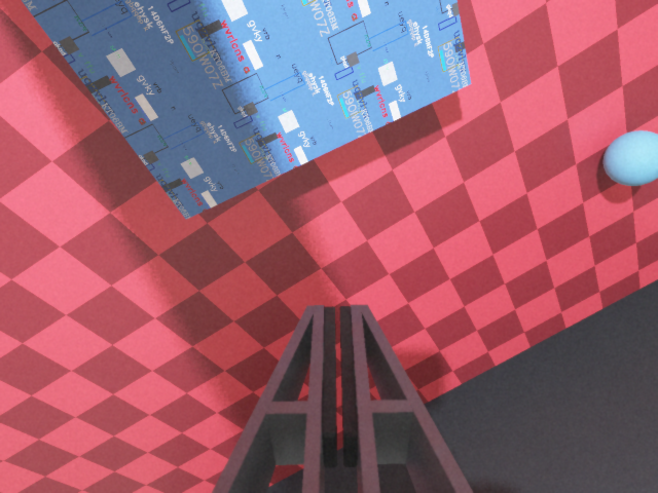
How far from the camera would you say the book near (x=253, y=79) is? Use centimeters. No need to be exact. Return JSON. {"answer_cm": 22}
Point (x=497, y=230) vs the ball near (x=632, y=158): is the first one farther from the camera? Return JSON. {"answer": true}
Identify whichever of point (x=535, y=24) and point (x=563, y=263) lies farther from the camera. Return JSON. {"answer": "point (x=563, y=263)"}
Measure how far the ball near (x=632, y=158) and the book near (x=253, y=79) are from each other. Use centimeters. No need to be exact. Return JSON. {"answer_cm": 29}
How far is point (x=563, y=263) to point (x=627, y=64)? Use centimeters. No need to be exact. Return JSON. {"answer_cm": 19}
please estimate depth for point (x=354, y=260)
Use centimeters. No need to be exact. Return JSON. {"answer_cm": 35}
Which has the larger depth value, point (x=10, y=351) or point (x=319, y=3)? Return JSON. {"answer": "point (x=10, y=351)"}
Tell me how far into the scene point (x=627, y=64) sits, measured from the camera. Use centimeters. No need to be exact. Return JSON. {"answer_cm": 30}
